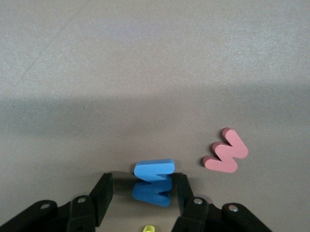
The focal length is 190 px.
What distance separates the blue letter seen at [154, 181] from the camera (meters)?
0.150 m.
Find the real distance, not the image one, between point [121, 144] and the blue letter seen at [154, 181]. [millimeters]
40 mm.
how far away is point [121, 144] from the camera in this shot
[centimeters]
15.2 cm.
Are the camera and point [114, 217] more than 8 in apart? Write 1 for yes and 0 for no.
0
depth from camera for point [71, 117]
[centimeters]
14.8 cm.
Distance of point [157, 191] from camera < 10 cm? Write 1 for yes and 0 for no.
0
